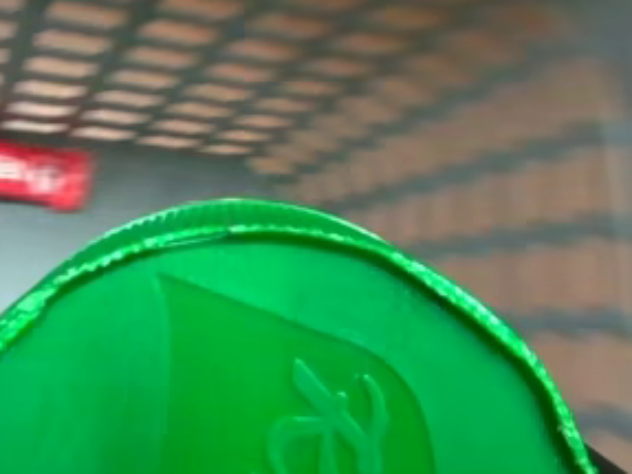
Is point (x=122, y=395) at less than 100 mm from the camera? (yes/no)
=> Yes.
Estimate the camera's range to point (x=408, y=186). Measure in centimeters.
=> 34.9 cm.
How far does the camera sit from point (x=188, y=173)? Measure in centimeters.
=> 40.5 cm.
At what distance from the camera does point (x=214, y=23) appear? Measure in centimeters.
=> 26.0 cm.
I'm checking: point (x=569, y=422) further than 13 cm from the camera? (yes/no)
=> No.
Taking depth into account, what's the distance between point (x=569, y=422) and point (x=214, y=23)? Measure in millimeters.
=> 220 mm.
